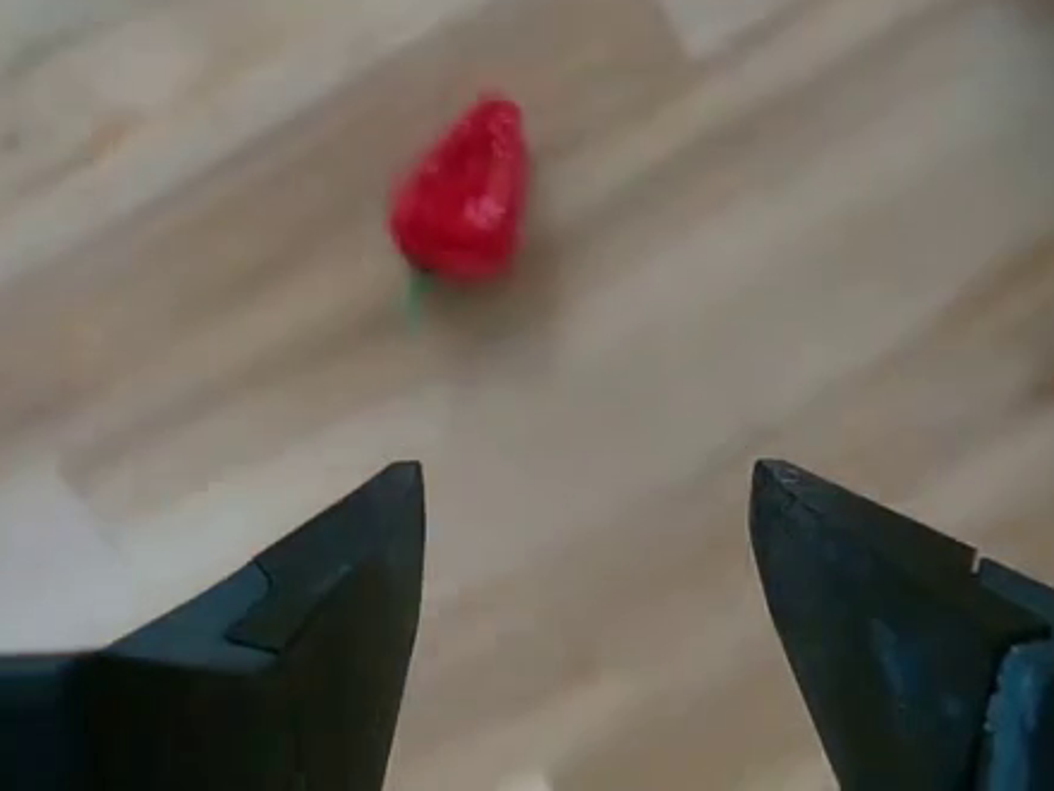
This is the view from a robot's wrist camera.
| required jaw opening for the strawberry seen at (x=465, y=192) (inches) | 1 |
| the strawberry seen at (x=465, y=192) distance from viewpoint (inches) | 6 |
